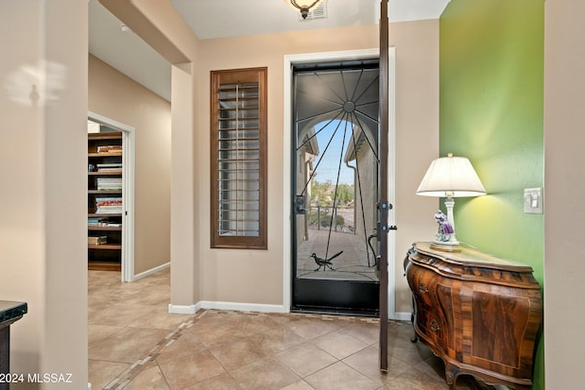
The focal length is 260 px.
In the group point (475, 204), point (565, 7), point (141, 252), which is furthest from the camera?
point (141, 252)

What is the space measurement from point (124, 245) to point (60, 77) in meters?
3.14

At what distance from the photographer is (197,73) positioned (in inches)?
110

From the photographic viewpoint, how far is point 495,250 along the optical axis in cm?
168

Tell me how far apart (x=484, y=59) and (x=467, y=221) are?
1159mm

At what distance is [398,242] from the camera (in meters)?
2.55

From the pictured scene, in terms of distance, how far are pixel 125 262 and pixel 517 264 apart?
4.39 metres

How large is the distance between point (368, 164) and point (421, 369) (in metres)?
1.76

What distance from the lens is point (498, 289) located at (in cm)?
135

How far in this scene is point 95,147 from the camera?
4533mm

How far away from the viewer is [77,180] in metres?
1.40

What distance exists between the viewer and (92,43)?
3.02 meters

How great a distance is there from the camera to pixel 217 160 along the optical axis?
2.83 meters

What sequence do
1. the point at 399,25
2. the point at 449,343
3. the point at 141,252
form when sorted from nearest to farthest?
1. the point at 449,343
2. the point at 399,25
3. the point at 141,252

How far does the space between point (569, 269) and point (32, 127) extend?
1968mm

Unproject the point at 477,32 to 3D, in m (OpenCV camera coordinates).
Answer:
(1.33, -1.17, 1.90)

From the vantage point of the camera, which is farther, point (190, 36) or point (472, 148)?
point (190, 36)

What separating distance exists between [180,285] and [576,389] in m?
2.83

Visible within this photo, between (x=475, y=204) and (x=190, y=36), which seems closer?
(x=475, y=204)

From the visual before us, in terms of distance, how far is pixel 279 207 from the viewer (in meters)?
2.73

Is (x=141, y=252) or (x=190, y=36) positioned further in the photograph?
(x=141, y=252)

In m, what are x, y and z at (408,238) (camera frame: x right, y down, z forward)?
(1.12, 0.42, 2.54)

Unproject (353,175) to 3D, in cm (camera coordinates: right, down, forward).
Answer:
(64, -21, 274)
